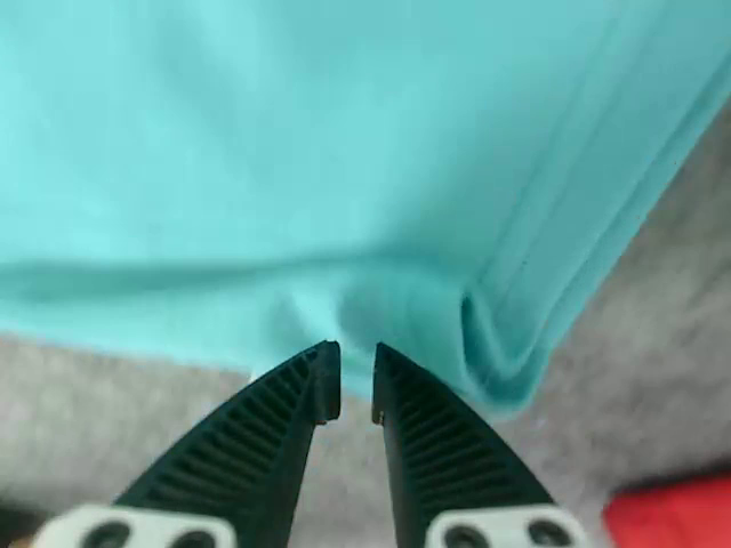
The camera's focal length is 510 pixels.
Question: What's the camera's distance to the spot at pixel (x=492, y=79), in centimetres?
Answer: ~10.2 cm

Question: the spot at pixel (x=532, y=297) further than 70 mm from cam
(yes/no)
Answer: Yes

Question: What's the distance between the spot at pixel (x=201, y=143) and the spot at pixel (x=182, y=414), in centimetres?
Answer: ~11.0 cm

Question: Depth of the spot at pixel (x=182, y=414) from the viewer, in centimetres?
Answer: ~18.8 cm

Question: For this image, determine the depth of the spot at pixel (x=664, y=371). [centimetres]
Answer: ~14.2 cm

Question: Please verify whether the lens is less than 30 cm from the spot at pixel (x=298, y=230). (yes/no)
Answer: Yes

